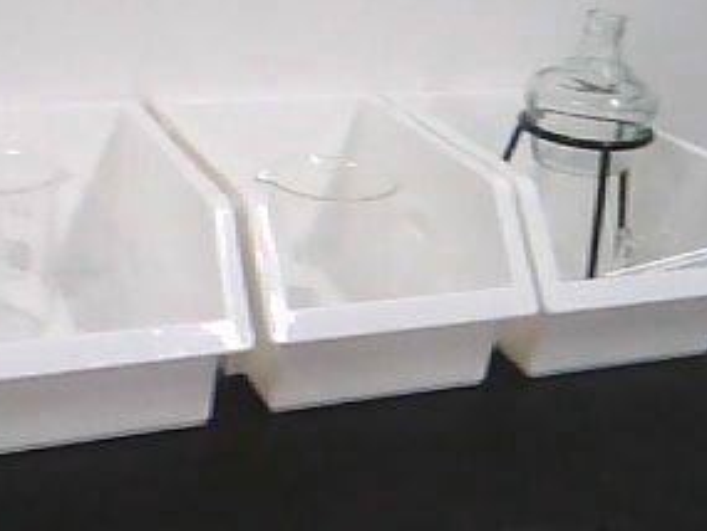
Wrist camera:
Input: Distance of the spot at pixel (462, 356) from the lens?
A. 12.8 inches
B. 26.2 inches
Output: B
Input: Using depth, how far is the spot at pixel (564, 517) from the spot at pixel (628, 160)?
A. 9.5 inches
B. 15.4 inches
Output: A
Input: How far away does the spot at pixel (606, 93) sit from the point where this was shot?
A. 101.3 inches
B. 27.9 inches
C. 53.1 inches
Output: B
Input: How far away from the viewer does the spot at pixel (564, 517) sit?
A. 22.4 inches
B. 34.9 inches
Output: A
Input: How far off is the spot at pixel (239, 328) from whoever took this picture?
A. 36.6 inches
B. 22.8 inches
Output: B
Input: What's the depth to the spot at pixel (373, 363)?
A. 25.2 inches
B. 13.3 inches
Output: A
